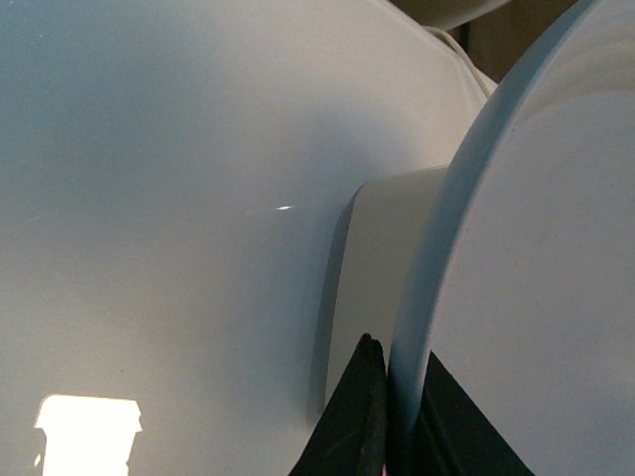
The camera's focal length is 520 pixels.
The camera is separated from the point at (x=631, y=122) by 14 cm.
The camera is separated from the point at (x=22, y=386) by 32 cm.
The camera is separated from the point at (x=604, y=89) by 13 cm.
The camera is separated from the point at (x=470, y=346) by 12 cm.
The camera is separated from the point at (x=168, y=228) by 39 cm.
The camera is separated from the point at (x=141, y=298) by 37 cm.
